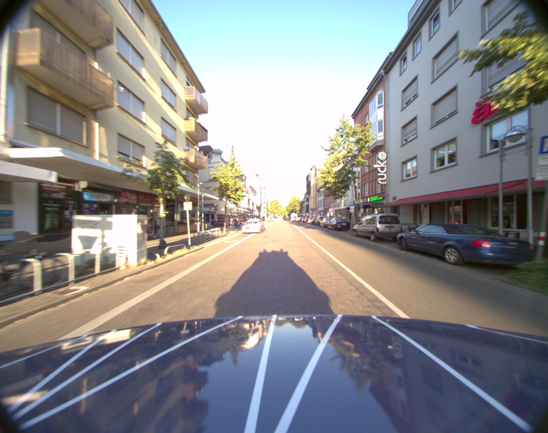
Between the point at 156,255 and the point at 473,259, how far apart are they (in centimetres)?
1103

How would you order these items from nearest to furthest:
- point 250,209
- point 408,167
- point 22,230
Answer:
point 22,230 → point 408,167 → point 250,209

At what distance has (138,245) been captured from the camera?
6238mm

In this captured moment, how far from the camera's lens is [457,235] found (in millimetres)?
6500

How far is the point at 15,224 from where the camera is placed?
694 cm

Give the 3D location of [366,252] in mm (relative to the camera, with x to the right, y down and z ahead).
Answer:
(4332, 1587, 9126)

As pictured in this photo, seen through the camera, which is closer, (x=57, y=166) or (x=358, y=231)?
(x=57, y=166)

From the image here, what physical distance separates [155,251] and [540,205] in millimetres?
16548

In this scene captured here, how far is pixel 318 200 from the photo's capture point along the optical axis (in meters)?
58.3

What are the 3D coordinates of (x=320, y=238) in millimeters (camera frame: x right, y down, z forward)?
(3453, 1491, 14518)

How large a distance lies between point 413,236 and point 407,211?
916 centimetres

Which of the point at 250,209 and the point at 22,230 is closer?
the point at 22,230

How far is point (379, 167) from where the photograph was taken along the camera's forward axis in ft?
61.5

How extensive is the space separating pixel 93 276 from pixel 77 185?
270 inches

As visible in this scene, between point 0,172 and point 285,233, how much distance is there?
621 inches

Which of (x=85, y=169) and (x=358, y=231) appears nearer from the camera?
(x=85, y=169)

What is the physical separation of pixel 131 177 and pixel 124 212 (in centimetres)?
313

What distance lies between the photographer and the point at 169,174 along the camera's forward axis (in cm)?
889

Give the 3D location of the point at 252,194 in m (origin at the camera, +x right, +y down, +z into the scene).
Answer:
(-6.93, -7.30, 58.88)

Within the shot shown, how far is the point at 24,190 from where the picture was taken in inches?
283

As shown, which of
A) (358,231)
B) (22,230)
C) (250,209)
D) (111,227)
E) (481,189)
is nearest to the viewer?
(111,227)

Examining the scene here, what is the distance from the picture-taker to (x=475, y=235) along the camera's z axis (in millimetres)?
6365

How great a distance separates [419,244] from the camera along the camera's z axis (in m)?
7.81
